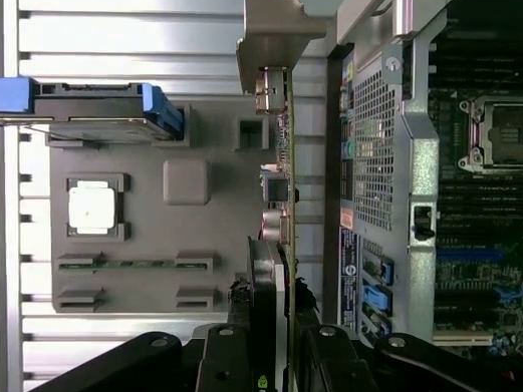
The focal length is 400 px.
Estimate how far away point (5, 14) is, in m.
0.382
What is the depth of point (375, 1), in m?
0.250
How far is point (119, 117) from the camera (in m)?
0.235
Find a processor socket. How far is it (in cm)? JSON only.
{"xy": [511, 128], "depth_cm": 37.9}
